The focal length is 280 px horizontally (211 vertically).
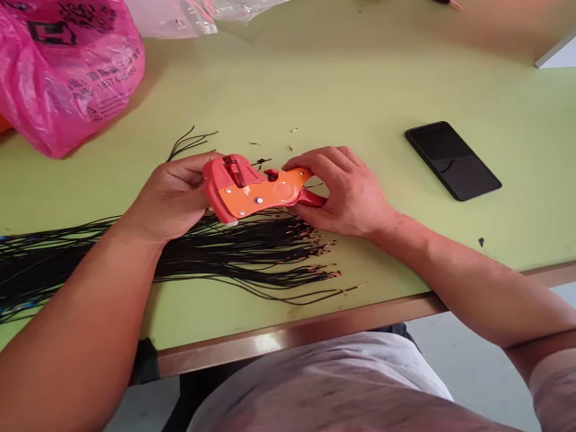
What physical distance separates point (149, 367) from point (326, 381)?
0.177 m

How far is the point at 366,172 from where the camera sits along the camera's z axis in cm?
28.8

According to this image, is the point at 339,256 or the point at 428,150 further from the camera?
the point at 428,150

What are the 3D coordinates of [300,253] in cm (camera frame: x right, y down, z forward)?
(1.6, 5.7, 35.3)

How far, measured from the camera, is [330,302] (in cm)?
34.1

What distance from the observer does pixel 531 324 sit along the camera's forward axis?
0.255 m

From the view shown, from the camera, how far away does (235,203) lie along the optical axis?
0.781ft

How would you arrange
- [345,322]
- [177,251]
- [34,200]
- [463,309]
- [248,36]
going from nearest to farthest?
[463,309] → [345,322] → [177,251] → [248,36] → [34,200]

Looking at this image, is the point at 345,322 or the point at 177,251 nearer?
the point at 345,322

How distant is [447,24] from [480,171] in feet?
1.562

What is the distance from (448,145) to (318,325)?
1.190ft

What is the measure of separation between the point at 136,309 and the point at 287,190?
19.9 centimetres

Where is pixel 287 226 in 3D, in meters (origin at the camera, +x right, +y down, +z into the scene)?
(0.001, 0.016, 0.365)

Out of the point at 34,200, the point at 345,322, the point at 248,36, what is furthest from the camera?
the point at 34,200

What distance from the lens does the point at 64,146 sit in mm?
393

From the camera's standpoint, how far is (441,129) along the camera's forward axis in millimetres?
391

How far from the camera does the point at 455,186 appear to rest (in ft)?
1.214

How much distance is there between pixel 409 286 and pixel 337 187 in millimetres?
190

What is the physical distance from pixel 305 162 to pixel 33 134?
0.323 metres

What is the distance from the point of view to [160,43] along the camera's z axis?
47.9cm

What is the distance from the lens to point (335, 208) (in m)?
0.280

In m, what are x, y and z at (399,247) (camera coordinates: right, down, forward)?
(0.115, 0.043, 0.287)

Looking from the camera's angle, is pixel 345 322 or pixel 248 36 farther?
pixel 248 36
